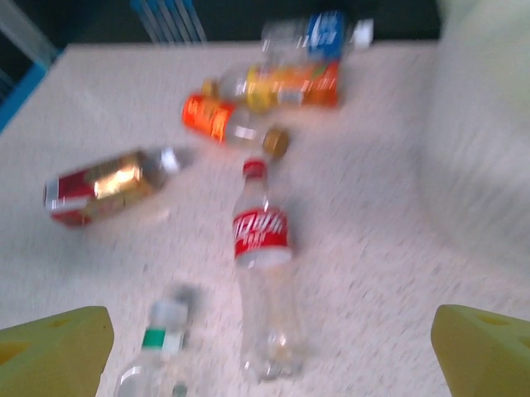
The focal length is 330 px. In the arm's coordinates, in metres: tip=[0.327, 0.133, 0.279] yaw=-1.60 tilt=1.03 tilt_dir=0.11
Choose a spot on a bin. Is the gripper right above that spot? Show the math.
Bin: pixel (489, 125)
Going straight down, the gripper lands at: (331, 378)
Offset right in the image ≈ 0.117 m
Offset up in the image ≈ 0.118 m
Image right, in the arm's axes = (cos(yaw), sin(yaw)) = (cos(-1.60), sin(-1.60)) = (-0.029, -1.000)
Image up, in the arm's axes = (-sin(yaw), cos(yaw)) = (1.000, -0.029)
Move = offset right × image right + offset up × image up = 0.117 × (-0.029, -1.000) + 0.118 × (1.000, -0.029) = (0.115, -0.120) m
Goal = tip + move = (0.327, 0.133) + (0.115, -0.120) = (0.442, 0.013) m
Length of the move = √(0.115² + (-0.120)²) = 0.166 m
Lined up (within 0.02 m)? 0.166 ≥ 0.02, so no
